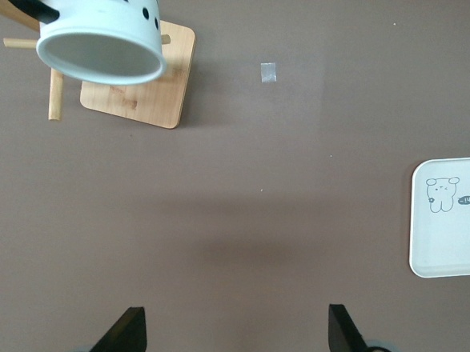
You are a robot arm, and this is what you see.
In the wrist camera image, the vertical offset of the cup from the gripper's pointing line is 17.3 cm up.
Horizontally, the cup is offset from the gripper to the left.
The gripper's remaining advance to be level with the cup is 7.2 cm.
